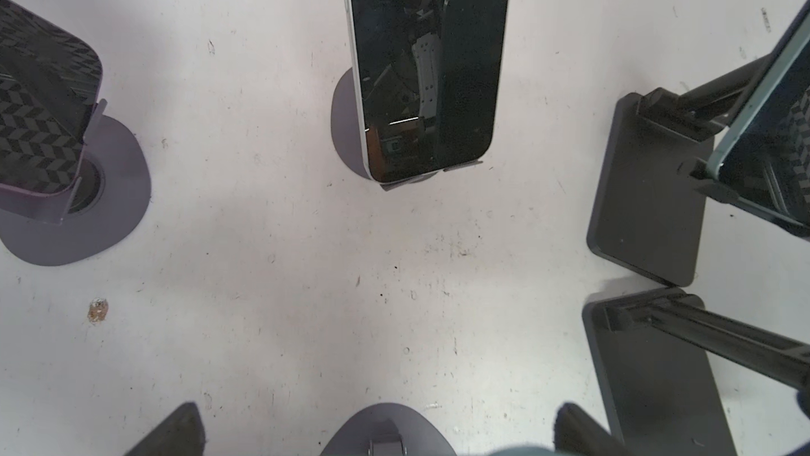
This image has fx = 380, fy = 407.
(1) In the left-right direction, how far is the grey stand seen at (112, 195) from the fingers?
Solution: Looks like 5.9 in left.
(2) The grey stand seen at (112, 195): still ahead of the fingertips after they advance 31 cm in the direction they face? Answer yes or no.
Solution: no
